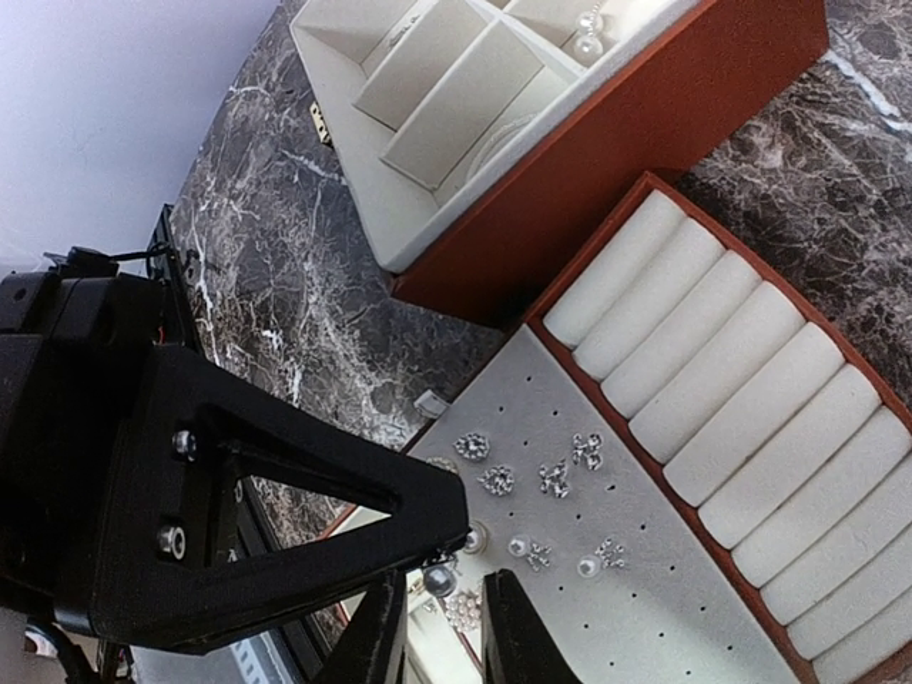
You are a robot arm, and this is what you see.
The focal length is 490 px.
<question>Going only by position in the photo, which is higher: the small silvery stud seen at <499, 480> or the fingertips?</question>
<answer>the small silvery stud seen at <499, 480></answer>
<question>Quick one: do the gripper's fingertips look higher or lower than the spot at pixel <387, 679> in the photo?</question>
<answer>higher</answer>
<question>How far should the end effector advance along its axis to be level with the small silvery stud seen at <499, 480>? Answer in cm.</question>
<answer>5.6</answer>
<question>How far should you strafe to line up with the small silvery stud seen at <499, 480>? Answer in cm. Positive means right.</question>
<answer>+1.8</answer>
